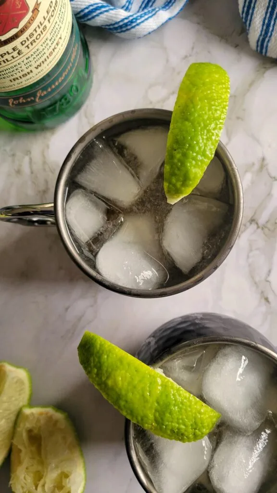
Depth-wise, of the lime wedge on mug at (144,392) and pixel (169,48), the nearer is the lime wedge on mug at (144,392).
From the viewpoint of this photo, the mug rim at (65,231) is 285mm away.
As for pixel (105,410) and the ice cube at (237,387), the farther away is pixel (105,410).
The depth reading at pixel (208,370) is 290mm.
